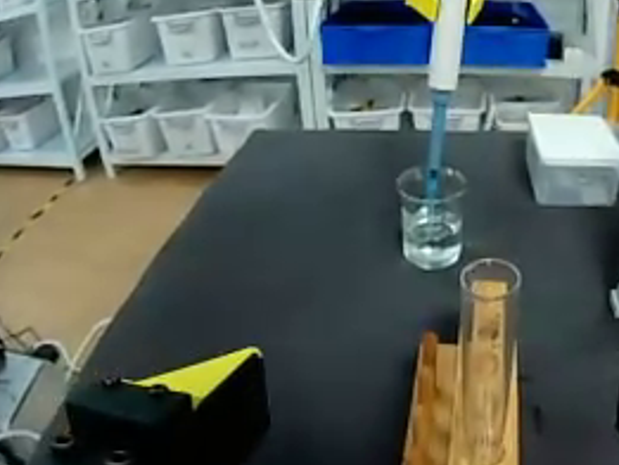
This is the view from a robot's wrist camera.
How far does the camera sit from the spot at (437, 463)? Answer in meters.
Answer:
0.293 metres
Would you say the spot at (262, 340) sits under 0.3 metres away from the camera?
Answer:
No
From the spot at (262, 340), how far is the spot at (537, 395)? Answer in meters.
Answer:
0.233 metres
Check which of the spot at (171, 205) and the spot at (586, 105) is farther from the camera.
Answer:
The spot at (171, 205)
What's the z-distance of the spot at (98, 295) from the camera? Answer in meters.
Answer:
1.753 metres
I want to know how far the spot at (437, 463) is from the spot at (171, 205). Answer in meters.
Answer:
2.043 metres
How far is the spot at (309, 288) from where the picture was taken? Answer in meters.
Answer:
0.484 metres
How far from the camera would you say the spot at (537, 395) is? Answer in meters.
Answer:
0.335 metres
